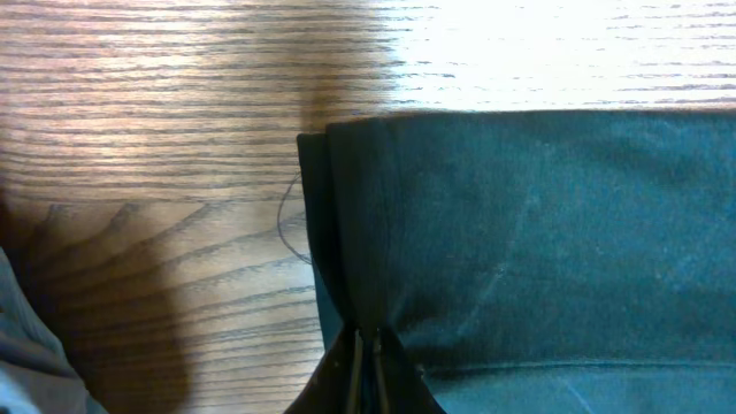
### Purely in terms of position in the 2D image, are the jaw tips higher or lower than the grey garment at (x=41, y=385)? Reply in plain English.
The jaw tips are higher in the 2D image.

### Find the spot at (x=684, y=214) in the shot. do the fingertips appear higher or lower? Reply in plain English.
In the shot, the fingertips appear lower than the spot at (x=684, y=214).

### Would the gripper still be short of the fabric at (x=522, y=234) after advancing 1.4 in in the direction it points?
yes

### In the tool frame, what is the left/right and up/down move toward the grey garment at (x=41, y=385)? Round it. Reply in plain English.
Aligning the claw with the grey garment at (x=41, y=385) in the tool frame takes 13 cm left and 6 cm down.

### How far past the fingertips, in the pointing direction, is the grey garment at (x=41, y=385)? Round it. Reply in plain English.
The grey garment at (x=41, y=385) lies ahead of the gripper tips, along the gripper axis, by 3 cm.

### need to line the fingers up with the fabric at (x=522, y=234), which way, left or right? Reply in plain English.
The fabric at (x=522, y=234) is positioned to the gripper's right.

